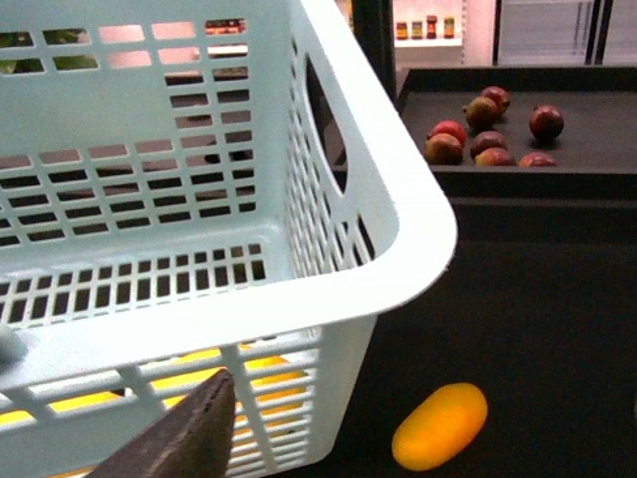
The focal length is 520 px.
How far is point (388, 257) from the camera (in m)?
0.150
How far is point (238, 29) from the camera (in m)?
0.332
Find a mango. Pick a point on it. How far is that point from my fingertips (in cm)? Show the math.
Where the fingertips would meet: at (434, 392), depth ≈ 10.0 cm
Mango: at (447, 422), depth ≈ 51.7 cm
Forward = object depth − fingertip depth = 51.7 − 10.0 = 41.7 cm
Right of the fingertips ≈ 4.6 cm
Down from the fingertips ≈ 12.4 cm
Straight-line distance = √(forward² + right² + down²) = √(41.7² + 4.6² + 12.4²) = 43.7 cm
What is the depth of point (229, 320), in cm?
13.2
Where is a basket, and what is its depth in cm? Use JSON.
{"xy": [171, 235], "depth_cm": 39.7}
